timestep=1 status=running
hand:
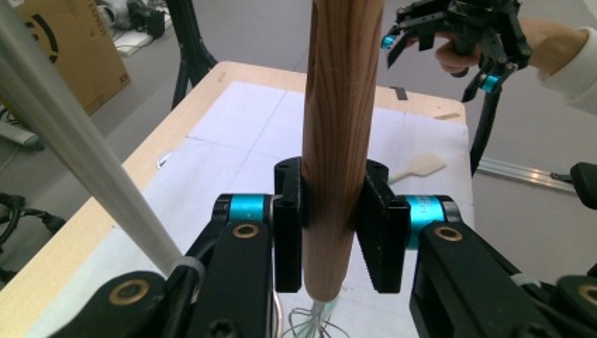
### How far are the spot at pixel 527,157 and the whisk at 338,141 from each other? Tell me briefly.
Around 162.8 cm.

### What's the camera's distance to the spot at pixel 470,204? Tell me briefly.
About 46.5 cm from the camera.

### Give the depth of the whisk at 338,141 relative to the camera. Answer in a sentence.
That's 8.2 cm.

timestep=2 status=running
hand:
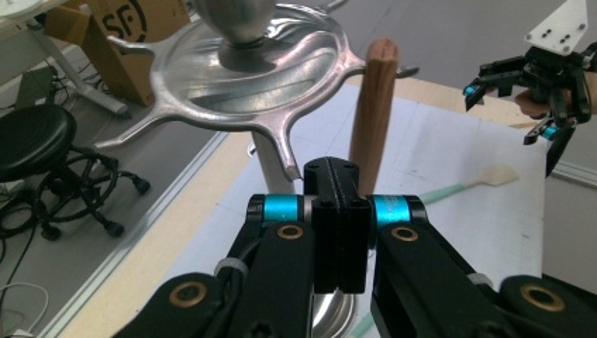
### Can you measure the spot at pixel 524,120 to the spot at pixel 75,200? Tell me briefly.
159.2 cm

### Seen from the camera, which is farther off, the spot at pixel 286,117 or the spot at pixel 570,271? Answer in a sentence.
That's the spot at pixel 570,271.

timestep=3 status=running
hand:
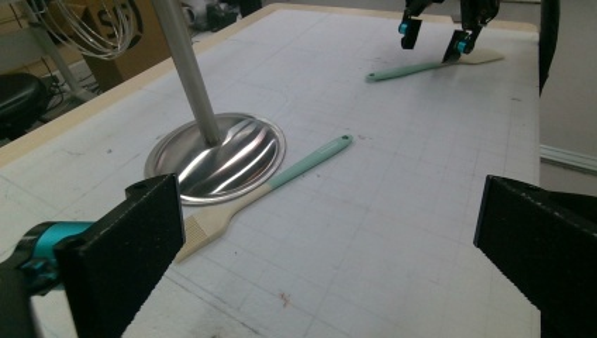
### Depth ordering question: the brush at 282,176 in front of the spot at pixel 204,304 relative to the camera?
no

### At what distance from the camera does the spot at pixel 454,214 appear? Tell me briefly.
Looks like 24.7 cm.

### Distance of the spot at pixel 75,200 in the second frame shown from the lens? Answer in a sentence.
It's about 129.9 cm away.

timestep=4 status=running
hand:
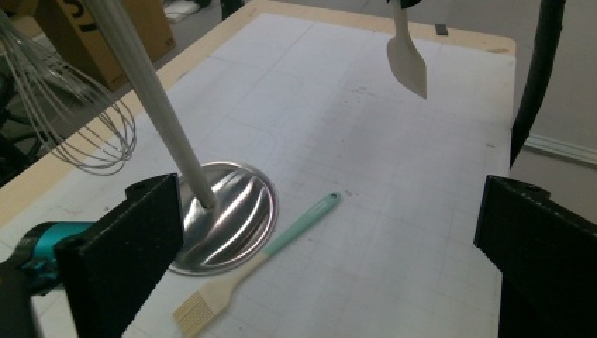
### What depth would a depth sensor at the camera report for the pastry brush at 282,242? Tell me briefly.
Close to 31.1 cm.

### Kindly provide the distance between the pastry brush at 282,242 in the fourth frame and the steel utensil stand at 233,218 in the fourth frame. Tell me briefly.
Approximately 6.0 cm.

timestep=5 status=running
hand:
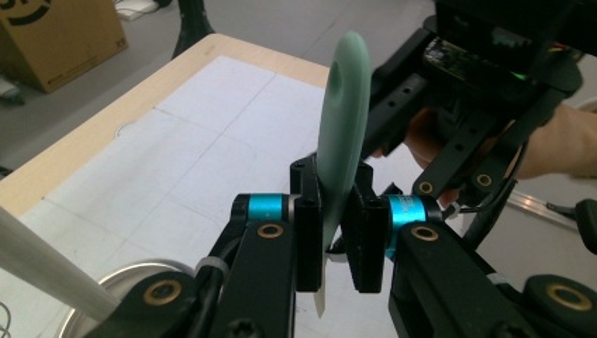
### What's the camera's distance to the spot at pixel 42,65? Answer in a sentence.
It's roughly 133.7 cm from the lens.

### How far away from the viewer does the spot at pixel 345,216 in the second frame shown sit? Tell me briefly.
Approximately 8.4 cm.

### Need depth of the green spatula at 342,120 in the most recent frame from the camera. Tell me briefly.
Around 8.3 cm.

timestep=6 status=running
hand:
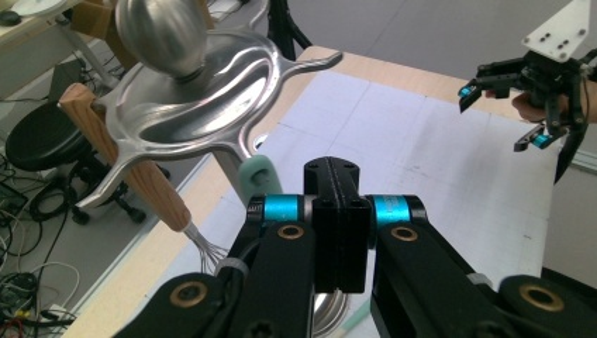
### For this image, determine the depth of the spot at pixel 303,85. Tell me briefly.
72.8 cm, roughly.

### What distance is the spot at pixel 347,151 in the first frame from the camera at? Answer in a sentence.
I'd estimate 8.4 cm.

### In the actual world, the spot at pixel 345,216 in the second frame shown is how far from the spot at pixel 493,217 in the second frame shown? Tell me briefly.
Close to 51.2 cm.

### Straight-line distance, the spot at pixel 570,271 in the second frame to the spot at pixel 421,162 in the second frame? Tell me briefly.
Approximately 91.2 cm.

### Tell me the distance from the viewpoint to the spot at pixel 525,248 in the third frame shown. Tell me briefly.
7.6 cm or so.

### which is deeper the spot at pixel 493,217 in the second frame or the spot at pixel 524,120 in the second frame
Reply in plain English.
Looks like the spot at pixel 524,120 in the second frame.

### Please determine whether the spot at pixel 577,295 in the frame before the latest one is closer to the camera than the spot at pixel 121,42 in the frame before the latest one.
yes

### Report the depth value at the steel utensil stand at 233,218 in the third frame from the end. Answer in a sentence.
The steel utensil stand at 233,218 in the third frame from the end sits about 32.8 cm away.

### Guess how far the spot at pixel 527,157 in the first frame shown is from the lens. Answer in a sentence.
The spot at pixel 527,157 in the first frame shown sits about 135.7 cm away.

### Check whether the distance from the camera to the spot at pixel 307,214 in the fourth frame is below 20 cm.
no

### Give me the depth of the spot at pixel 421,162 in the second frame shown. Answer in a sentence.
It's 56.6 cm away.

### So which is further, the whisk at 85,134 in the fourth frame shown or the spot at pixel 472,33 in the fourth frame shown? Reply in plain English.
The spot at pixel 472,33 in the fourth frame shown, by depth.

